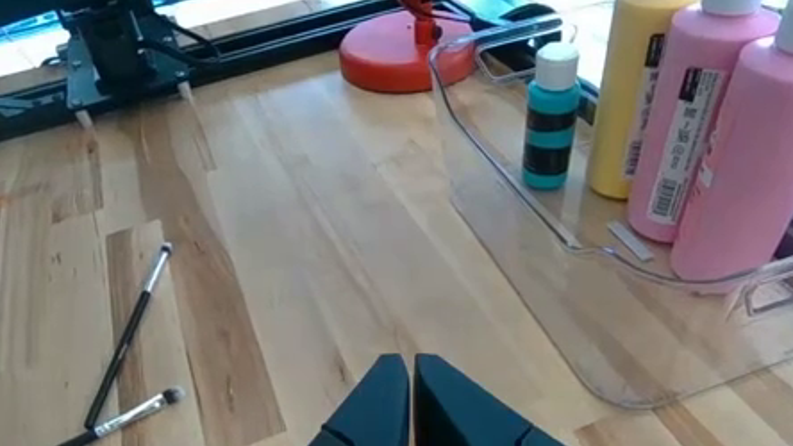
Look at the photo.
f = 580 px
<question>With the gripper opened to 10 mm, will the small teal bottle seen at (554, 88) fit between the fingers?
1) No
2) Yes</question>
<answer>1</answer>
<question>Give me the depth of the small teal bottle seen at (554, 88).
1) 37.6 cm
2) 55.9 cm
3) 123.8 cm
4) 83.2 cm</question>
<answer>1</answer>
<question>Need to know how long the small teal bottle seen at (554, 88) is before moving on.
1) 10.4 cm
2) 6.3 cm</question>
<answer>1</answer>
